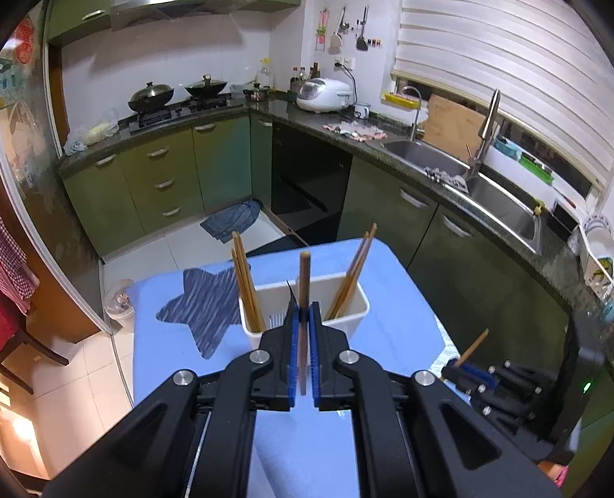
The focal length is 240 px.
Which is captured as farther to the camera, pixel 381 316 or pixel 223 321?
pixel 381 316

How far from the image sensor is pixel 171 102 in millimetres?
1411

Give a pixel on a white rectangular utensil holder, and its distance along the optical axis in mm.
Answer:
(273, 295), 296 mm

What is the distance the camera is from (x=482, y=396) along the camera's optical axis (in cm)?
13.8

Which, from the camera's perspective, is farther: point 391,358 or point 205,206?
point 205,206

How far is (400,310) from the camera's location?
0.461m

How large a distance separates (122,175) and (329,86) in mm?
1341

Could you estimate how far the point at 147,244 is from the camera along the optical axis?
4.978ft

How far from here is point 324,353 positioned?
84mm

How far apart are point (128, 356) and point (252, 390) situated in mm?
1369

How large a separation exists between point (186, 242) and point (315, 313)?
1.699m

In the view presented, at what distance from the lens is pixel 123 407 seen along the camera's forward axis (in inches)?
28.34

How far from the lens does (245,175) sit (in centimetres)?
173.3

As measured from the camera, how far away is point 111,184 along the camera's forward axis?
1068mm

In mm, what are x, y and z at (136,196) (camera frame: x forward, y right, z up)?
(1242, -1080, 335)

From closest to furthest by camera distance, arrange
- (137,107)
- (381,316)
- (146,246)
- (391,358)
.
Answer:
(391,358), (381,316), (137,107), (146,246)

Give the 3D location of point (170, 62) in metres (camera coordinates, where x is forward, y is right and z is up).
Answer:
(1.189, -1.009, 1.404)

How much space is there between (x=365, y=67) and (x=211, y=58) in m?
1.196
